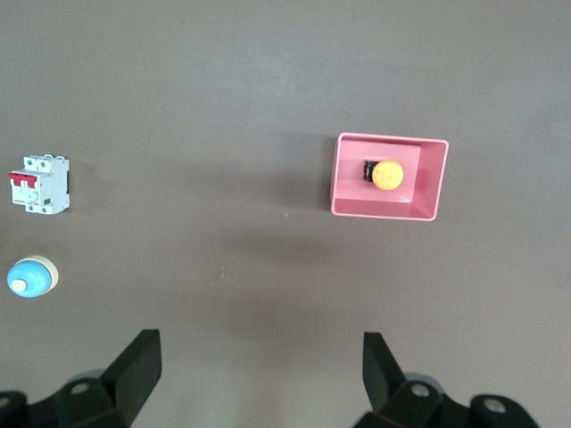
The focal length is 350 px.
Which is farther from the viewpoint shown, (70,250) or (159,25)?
(70,250)

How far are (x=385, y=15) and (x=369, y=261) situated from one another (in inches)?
14.14

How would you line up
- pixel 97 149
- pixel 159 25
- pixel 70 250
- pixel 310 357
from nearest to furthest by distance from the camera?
pixel 159 25
pixel 97 149
pixel 70 250
pixel 310 357

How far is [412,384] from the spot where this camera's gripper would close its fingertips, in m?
0.075

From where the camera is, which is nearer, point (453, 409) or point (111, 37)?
point (453, 409)

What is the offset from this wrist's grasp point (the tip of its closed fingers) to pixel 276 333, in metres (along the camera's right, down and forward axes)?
(-0.009, 0.142, 0.423)

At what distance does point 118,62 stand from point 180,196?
0.665 ft

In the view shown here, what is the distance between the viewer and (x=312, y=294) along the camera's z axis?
0.570m

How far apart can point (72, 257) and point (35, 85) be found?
0.258 m

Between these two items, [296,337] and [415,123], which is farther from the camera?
[296,337]

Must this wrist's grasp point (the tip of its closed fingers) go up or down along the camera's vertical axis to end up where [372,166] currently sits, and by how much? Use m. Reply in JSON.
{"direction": "up", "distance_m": 0.128}

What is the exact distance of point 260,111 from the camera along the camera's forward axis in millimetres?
495

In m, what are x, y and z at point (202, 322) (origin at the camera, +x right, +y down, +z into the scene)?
(-0.144, 0.180, 0.578)

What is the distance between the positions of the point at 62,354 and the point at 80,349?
3.4 centimetres

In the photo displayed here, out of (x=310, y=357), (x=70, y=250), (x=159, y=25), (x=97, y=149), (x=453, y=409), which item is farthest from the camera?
(x=310, y=357)

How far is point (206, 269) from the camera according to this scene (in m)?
0.554

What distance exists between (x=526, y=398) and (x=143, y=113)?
822 millimetres

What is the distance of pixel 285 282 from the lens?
0.563 metres

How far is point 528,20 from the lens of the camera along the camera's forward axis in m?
0.472

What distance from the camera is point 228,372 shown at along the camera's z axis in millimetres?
604

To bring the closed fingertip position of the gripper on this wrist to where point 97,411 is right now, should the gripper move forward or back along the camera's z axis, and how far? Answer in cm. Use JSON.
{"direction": "back", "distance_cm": 6.8}

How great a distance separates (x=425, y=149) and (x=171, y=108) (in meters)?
0.369

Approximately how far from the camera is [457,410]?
103mm

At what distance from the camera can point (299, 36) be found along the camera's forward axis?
0.471m

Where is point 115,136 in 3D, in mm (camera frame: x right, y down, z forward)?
(-250, -114, 499)

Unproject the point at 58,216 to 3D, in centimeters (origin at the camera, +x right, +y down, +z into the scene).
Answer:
(-35.3, 0.1, 52.6)

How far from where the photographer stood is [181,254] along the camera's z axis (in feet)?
1.794
